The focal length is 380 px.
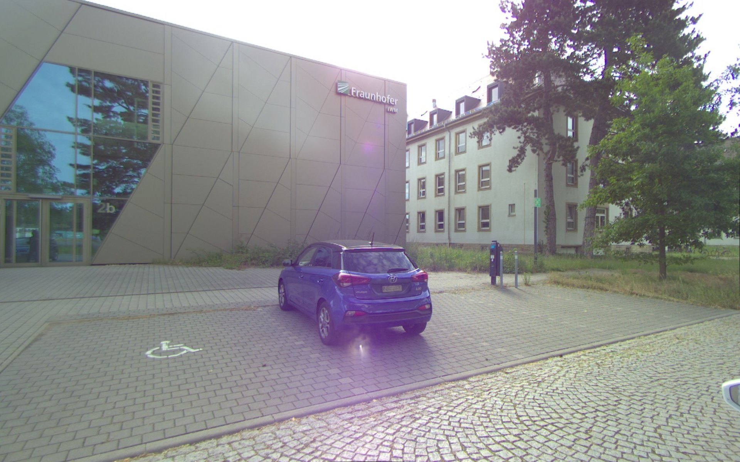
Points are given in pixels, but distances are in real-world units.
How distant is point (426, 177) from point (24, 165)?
116 ft

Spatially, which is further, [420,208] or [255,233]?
[420,208]

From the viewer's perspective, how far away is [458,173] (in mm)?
36846

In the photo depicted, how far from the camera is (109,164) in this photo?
35.8 metres

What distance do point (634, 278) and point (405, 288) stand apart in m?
10.0

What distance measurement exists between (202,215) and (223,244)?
154 cm

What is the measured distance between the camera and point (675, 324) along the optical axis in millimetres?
7188

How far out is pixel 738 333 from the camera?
616 cm

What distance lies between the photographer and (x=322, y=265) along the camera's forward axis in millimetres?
5968

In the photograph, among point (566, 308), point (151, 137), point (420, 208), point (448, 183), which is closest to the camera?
point (566, 308)

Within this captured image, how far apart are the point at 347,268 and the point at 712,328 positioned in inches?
253

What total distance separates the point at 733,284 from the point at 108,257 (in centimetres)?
2049

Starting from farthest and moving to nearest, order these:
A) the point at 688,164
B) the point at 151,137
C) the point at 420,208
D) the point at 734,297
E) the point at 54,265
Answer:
the point at 420,208, the point at 151,137, the point at 54,265, the point at 688,164, the point at 734,297

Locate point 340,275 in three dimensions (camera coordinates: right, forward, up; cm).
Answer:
(-46, 548, -59)

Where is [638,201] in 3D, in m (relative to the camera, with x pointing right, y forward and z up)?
(10.14, 14.47, 1.18)

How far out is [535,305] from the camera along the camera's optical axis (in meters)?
8.70

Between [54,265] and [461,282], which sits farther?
[54,265]

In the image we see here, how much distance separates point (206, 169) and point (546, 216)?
20.1 metres

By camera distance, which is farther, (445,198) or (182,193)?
(445,198)

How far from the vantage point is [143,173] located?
15653 mm

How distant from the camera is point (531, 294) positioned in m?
10.1

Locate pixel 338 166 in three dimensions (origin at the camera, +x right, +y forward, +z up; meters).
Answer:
(-1.84, 20.14, 3.41)

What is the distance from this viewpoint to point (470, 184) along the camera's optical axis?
111 ft
